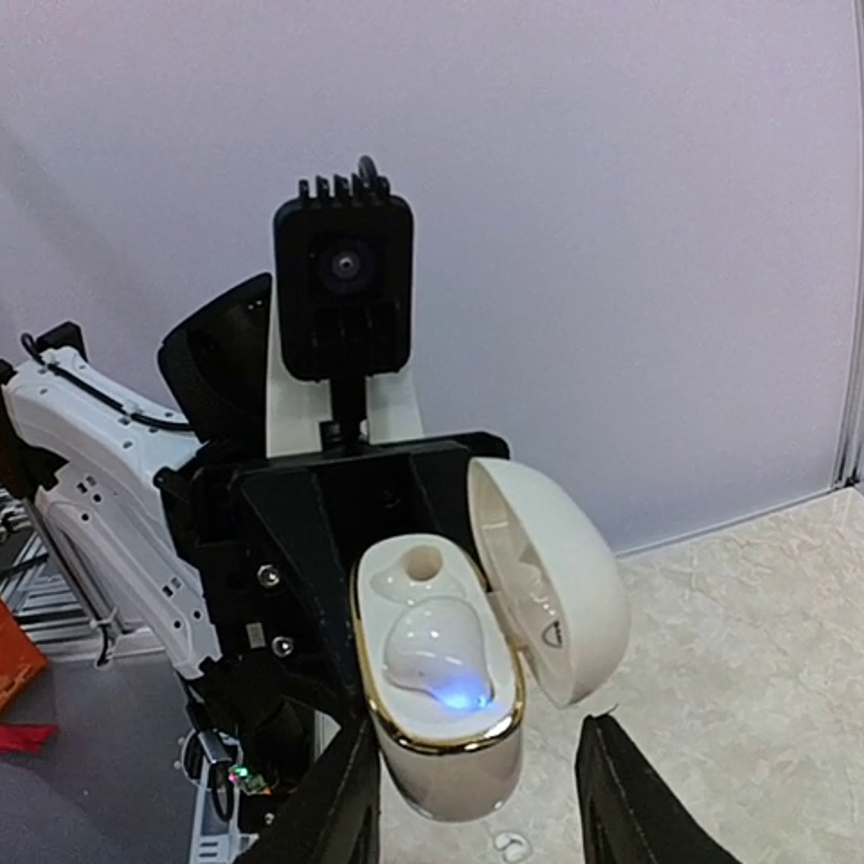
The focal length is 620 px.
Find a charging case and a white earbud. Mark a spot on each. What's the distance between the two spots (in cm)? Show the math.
Charging case: at (549, 603), depth ≈ 7.7 cm
White earbud: at (434, 648), depth ≈ 7.7 cm
Offset across the image ≈ 1.6 cm
Depth offset = 7.7 - 7.7 = 0.0 cm
Straight-line distance = √(offset across the image² + depth offset²) = √(1.6² + 0.0²) = 1.6 cm
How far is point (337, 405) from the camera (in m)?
0.179
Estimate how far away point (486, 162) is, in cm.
52.5
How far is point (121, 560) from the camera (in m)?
0.410
